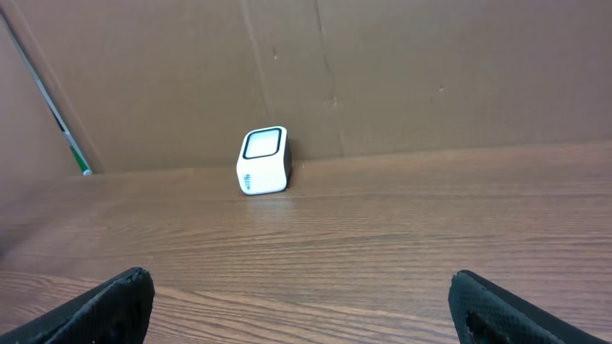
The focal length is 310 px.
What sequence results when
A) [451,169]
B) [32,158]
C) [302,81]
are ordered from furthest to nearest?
[32,158] > [302,81] > [451,169]

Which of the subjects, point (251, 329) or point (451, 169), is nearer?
point (251, 329)

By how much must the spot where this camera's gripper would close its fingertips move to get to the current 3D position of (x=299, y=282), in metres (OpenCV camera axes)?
(-0.004, 0.094, 0.262)

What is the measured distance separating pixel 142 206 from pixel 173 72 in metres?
0.31

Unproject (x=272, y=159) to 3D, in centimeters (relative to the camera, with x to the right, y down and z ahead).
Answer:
(-5.6, -2.1, 55.8)

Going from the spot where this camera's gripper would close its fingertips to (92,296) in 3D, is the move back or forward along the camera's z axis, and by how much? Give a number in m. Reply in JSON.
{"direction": "back", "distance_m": 0.023}

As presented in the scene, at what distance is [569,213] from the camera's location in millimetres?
364

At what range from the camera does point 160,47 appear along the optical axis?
27.06 inches

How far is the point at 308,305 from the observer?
1.065 ft

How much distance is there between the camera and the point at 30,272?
501 mm

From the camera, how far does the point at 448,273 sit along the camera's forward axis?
32.3cm

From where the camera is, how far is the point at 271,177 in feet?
1.84

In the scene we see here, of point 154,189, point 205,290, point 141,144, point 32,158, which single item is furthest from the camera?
point 32,158

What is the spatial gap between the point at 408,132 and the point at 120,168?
0.84m

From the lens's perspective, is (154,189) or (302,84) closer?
(302,84)

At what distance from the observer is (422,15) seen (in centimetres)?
50.1

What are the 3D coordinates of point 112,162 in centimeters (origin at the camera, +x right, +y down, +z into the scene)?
(-58.1, -2.4, 93.7)

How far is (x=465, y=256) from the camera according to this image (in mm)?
340

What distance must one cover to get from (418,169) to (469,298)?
1.588 ft

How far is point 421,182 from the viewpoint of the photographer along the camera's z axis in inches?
19.64

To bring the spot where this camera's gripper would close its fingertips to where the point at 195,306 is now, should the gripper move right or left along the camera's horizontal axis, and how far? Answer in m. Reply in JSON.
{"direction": "left", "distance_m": 0.124}

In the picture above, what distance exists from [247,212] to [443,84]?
406mm

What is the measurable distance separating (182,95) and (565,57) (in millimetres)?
734

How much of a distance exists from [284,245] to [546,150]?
0.45 meters

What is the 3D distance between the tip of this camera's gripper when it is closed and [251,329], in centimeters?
25.6

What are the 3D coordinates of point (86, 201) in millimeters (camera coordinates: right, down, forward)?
(-526, 74, 746)

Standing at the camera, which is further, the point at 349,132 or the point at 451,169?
the point at 349,132
